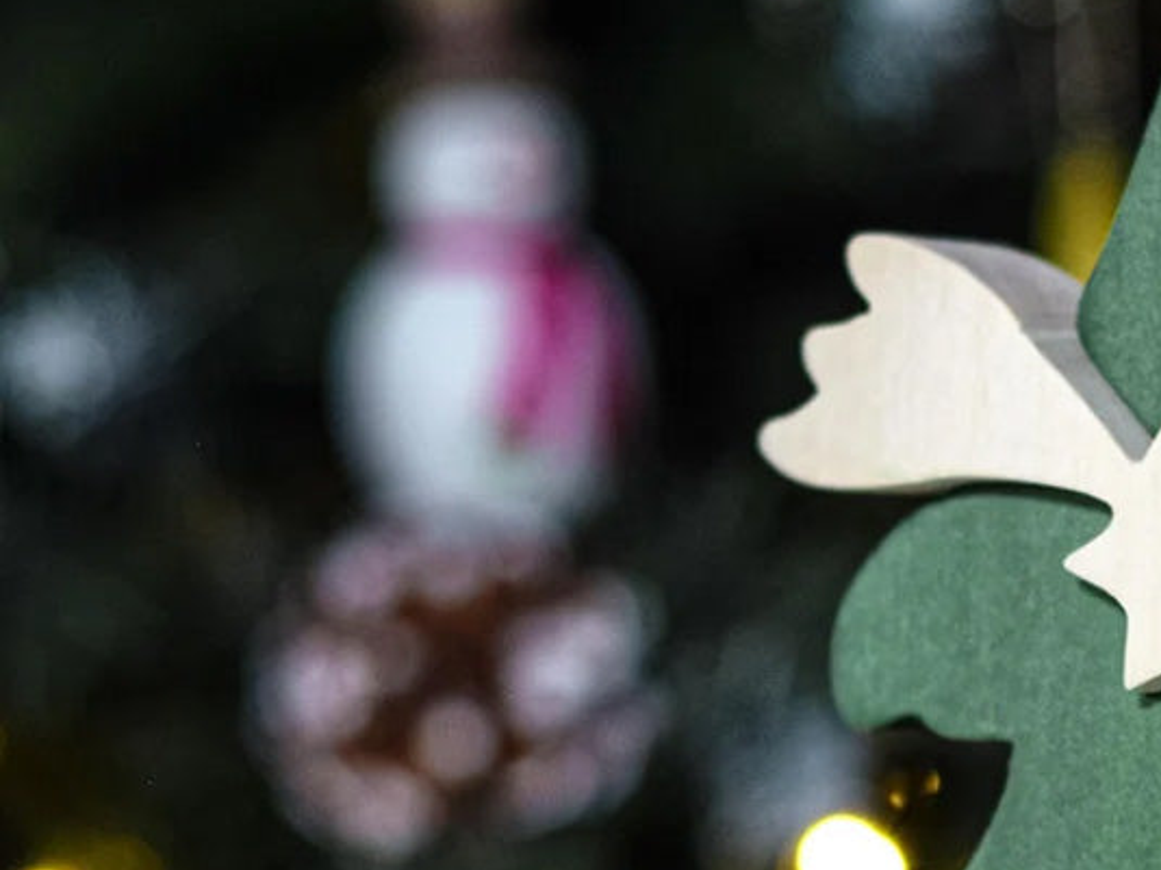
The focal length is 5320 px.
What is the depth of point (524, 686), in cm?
76.8
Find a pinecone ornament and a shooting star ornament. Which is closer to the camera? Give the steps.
Pinecone ornament: pixel (454, 691), depth ≈ 76.4 cm
Shooting star ornament: pixel (1064, 430), depth ≈ 54.2 cm
Depths: 54.2 < 76.4
Answer: shooting star ornament
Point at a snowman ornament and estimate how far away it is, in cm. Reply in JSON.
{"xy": [485, 324], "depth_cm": 75.3}
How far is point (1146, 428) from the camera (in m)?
0.54
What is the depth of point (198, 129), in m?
0.83
